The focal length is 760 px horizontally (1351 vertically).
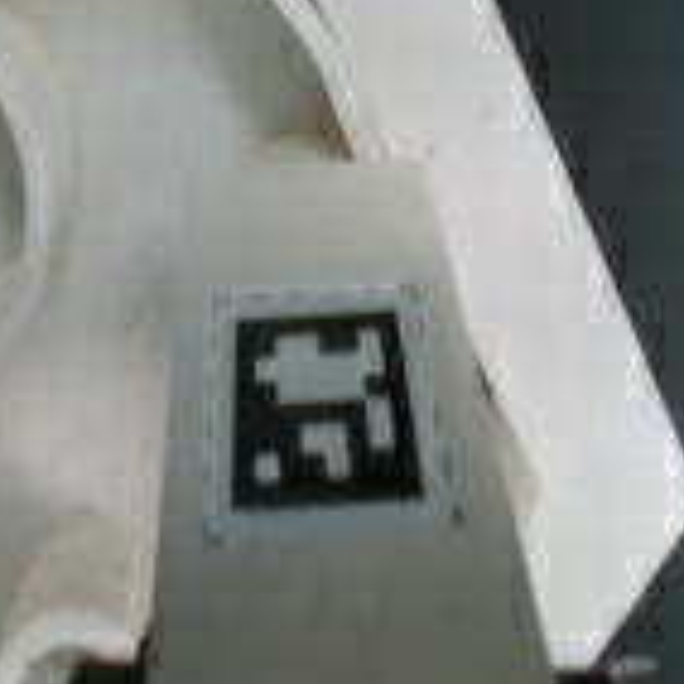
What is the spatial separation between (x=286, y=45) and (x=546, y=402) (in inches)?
2.23

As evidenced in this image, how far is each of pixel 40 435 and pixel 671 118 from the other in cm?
12.9

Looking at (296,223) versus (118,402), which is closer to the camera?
(296,223)

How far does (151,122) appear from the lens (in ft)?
0.46

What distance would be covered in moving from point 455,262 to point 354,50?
0.082 ft

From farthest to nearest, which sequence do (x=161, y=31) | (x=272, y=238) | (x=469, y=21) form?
1. (x=161, y=31)
2. (x=469, y=21)
3. (x=272, y=238)

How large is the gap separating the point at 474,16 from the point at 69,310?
8.1cm

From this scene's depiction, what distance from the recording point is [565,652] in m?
0.14

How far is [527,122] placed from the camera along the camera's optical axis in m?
0.12

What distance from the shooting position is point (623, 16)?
0.492ft

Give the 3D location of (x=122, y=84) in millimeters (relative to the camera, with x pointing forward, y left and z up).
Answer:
(138, 40, 27)

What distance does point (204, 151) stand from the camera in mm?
142

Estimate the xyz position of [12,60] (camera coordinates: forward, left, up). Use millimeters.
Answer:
(119, 53, 26)

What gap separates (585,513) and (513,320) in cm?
2.4

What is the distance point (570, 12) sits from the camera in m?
0.15

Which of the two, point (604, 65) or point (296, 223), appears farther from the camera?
point (604, 65)

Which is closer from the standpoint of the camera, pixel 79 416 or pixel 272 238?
pixel 272 238

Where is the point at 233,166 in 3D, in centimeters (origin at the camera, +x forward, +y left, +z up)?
(14.3, 2.1, 1.9)

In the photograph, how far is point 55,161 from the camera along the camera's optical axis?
12.6cm

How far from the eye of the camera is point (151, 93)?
13.9 centimetres

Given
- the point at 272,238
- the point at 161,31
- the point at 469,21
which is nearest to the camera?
the point at 272,238

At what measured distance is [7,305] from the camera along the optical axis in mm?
126

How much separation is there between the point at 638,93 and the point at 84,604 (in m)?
0.12
